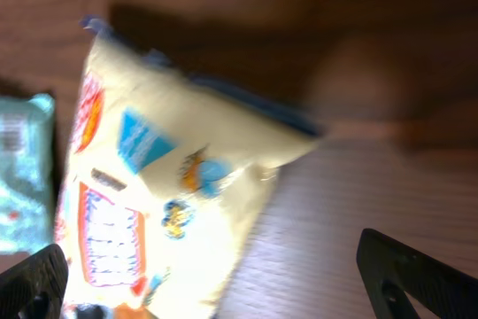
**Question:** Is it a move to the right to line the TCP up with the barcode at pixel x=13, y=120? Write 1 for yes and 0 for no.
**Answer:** 0

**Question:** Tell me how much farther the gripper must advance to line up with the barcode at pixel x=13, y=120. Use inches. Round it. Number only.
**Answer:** 4

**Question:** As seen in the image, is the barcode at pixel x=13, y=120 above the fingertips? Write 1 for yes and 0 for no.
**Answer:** 1

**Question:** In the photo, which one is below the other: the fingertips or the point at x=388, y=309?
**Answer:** the point at x=388, y=309

